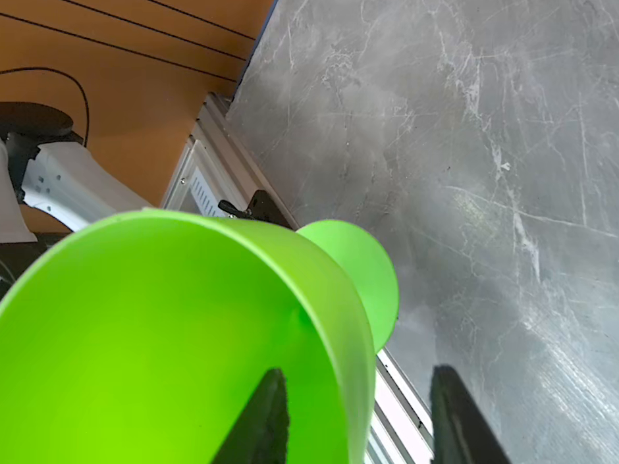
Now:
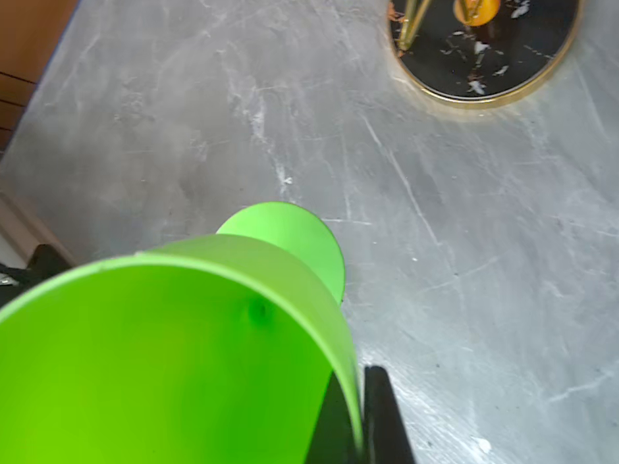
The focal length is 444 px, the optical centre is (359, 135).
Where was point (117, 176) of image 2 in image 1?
[324, 136]
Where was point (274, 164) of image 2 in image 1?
[489, 145]
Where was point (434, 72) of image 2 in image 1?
out of view
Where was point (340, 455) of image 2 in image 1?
on the gripper
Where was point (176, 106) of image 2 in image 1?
[382, 70]
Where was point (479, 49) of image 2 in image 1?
out of view
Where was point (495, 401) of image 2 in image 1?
out of view
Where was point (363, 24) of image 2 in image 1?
out of view
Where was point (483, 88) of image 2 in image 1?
out of view
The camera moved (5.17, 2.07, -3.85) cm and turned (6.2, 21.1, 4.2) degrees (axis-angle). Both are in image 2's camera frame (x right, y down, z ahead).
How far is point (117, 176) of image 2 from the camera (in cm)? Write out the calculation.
Match in image 1: (324, 136)
Lens distortion: small
Corrected for the turn = (324, 136) rotated by (-6.2, -21.1, -4.2) degrees = (147, 197)
Disparity in x = 147 - 117 = 30 px
Pixels from centre = 147 - 359 = -212 px
Depth = (focal length * move right - pixels from centre * move ahead) / disparity = (444 * 5.17 - (-212) * (-3.85)) / 30 = (2295.48 - 816.2) / 30 = 1479.28 / 30 = 49.3 cm
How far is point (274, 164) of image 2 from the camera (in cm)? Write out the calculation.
Match in image 1: (489, 145)
Lens distortion: small
Corrected for the turn = (489, 145) rotated by (-6.2, -21.1, -4.2) degrees = (324, 189)
Disparity in x = 324 - 274 = 50 px
Pixels from centre = 324 - 359 = -35 px
Depth = (focal length * move right - pixels from centre * move ahead) / disparity = (444 * 5.17 - (-35) * (-3.85)) / 50 = (2295.48 - 134.75) / 50 = 2160.73 / 50 = 43.2 cm
